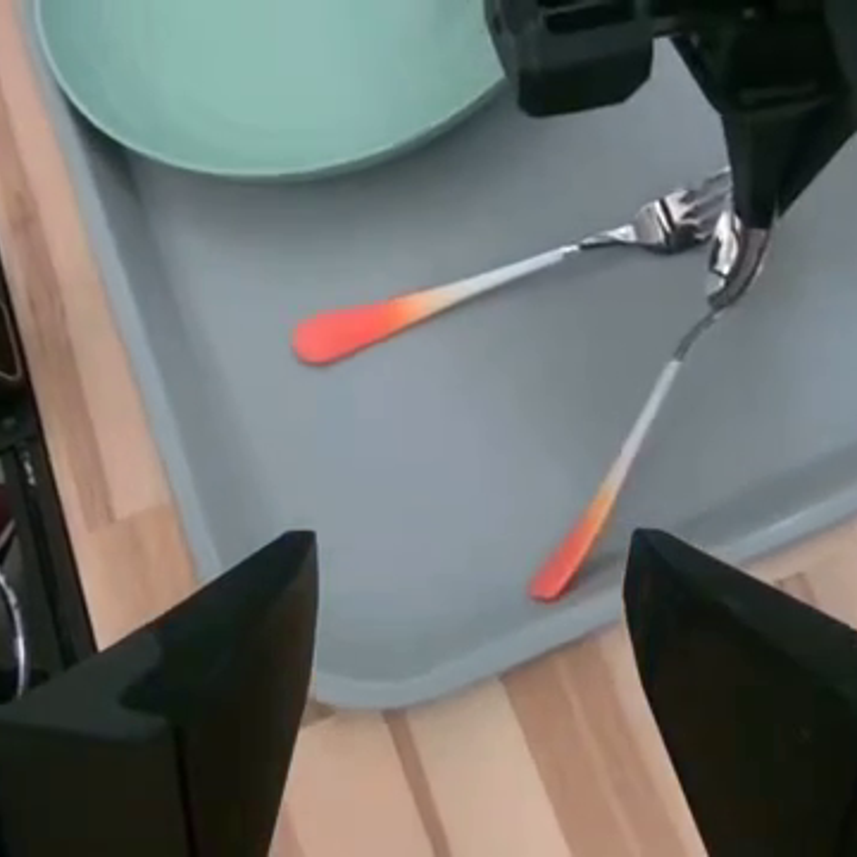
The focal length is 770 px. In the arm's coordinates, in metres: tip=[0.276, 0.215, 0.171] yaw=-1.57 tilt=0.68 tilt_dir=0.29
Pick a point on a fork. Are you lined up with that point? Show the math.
Fork: at (670, 227)
Where the gripper would land, going straight down: (543, 624)
Offset right in the picture ~ 0.056 m
Offset up in the picture ~ 0.151 m
Picture right, in the arm's axes = (cos(yaw), sin(yaw)) = (cos(-1.57), sin(-1.57)) = (0.001, -1.000)
Picture up, in the arm's axes = (-sin(yaw), cos(yaw)) = (1.000, 0.001)
Move = offset right * picture right + offset up * picture up = 0.056 * (0.001, -1.000) + 0.151 * (1.000, 0.001) = (0.151, -0.056) m
Goal = tip + move = (0.276, 0.215) + (0.151, -0.056) = (0.427, 0.159) m
Distance to move = sqrt(0.151**2 + (-0.056)**2) = 0.161 m
Lined up (within 0.02 m)? 0.161 >= 0.02, so no
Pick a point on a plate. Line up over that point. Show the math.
Plate: at (241, 86)
Where the gripper would land, going straight down: (543, 624)
Offset right in the picture ~ -0.124 m
Offset up in the picture ~ 0.240 m
Picture right, in the arm's axes = (cos(yaw), sin(yaw)) = (cos(-1.57), sin(-1.57)) = (0.001, -1.000)
Picture up, in the arm's axes = (-sin(yaw), cos(yaw)) = (1.000, 0.001)
Move = offset right * picture right + offset up * picture up = -0.124 * (0.001, -1.000) + 0.240 * (1.000, 0.001) = (0.240, 0.124) m
Goal = tip + move = (0.276, 0.215) + (0.240, 0.124) = (0.516, 0.339) m
Distance to move = sqrt(0.240**2 + 0.124**2) = 0.270 m
Lined up before the move (within 0.02 m)? 0.270 >= 0.02, so no
